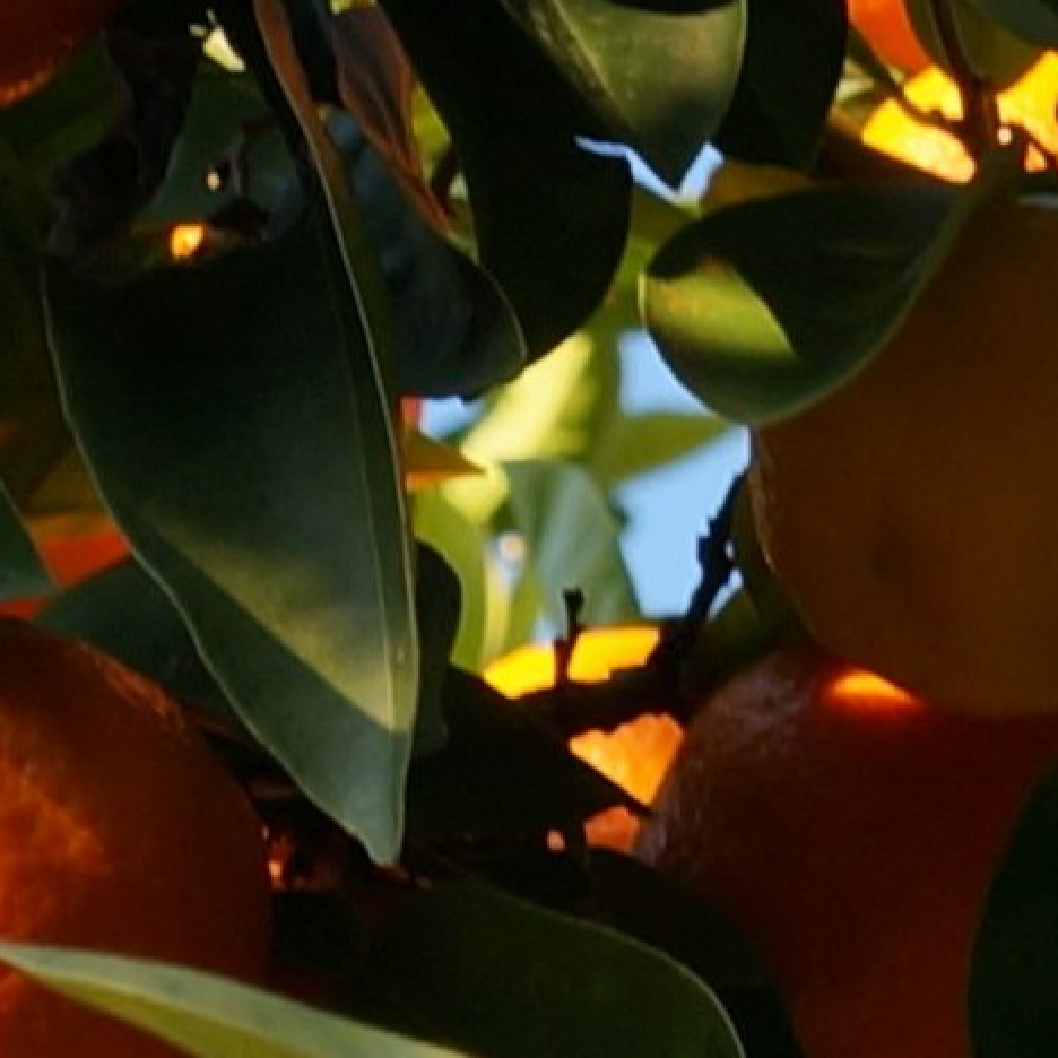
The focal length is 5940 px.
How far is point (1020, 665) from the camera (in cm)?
60.7
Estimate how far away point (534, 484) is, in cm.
87.3
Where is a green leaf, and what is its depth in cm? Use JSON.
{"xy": [261, 496], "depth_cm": 57.6}
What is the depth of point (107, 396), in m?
0.594
